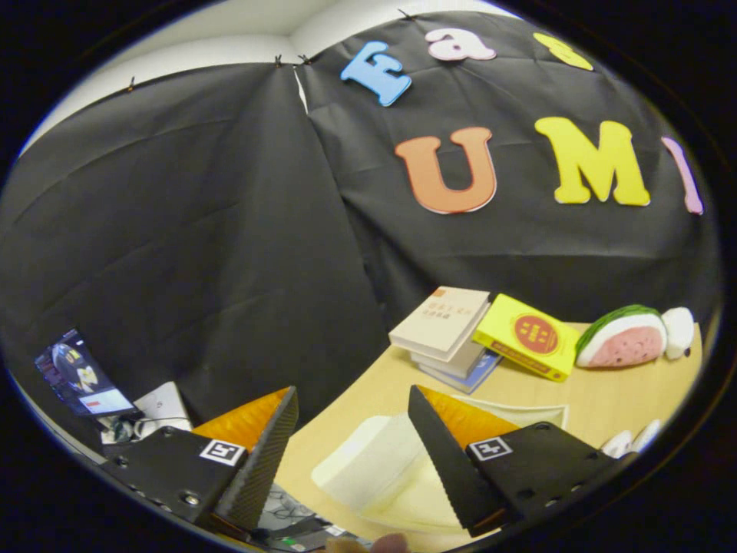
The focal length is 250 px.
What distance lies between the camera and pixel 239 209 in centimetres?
68.2

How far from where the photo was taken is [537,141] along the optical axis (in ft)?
1.569

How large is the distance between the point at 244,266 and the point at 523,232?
2.914ft

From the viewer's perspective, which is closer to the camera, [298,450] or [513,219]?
[298,450]

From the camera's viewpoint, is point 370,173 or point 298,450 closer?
point 298,450

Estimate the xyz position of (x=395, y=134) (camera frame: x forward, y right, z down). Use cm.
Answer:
(73.7, 10.3, -57.5)

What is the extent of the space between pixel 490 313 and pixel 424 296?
1.406 ft

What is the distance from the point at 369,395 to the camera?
552mm

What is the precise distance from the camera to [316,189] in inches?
33.05

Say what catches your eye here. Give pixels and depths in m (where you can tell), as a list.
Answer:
- table (595,400)
- white box (370,464): 0.334 m

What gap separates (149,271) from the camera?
1.730 ft

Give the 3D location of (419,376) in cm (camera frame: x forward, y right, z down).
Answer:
(57.3, 13.2, 29.0)

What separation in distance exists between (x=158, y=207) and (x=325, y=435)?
33.43 inches

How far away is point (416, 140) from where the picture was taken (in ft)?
2.329

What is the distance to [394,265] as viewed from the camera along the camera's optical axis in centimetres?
96.8

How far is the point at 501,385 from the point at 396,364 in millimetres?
299

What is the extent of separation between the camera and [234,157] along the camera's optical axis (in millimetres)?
633

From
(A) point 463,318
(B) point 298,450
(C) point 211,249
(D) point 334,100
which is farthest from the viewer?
(D) point 334,100
